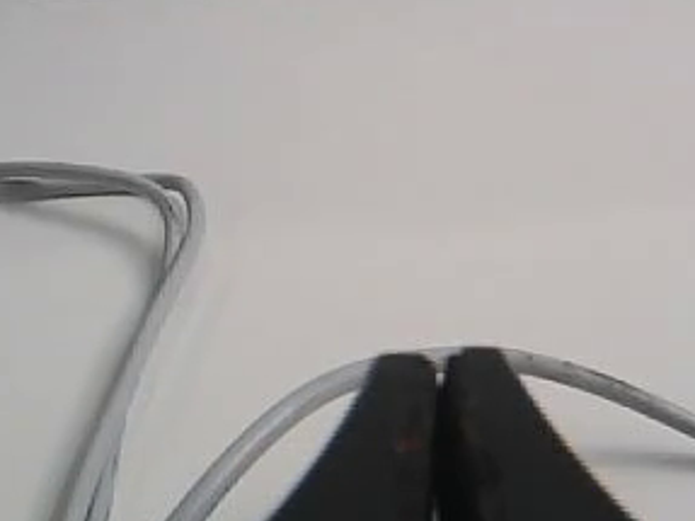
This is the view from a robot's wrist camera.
> depth from camera for the surface at column 606, row 207
Tell me briefly.
Roughly 46.8 centimetres.
> the depth at the surface at column 437, row 49? Tell me briefly.
It's roughly 58.7 centimetres from the lens.
> Quick one: depth of the surface at column 572, row 311? Tell me briefly.
Its depth is about 41.9 centimetres.
> Which is at a greater distance from the camera, the surface at column 37, row 195 or the surface at column 475, row 292? Tell me briefly.
The surface at column 37, row 195 is farther.
> Give me the depth of the surface at column 371, row 260. Tell me briefly.
The surface at column 371, row 260 sits about 45.2 centimetres away.
> How much distance lies between the surface at column 572, row 311 and the surface at column 606, row 207, point to point? Tell me briefly.
The distance is about 6.7 centimetres.
> What is the distance between the camera and the surface at column 277, row 292? Tell me briefly.
Looks like 44.2 centimetres.
> Judging from the image, how far is the surface at column 475, row 292 from the surface at column 437, row 49? Tell me briefly.
Just about 19.4 centimetres.
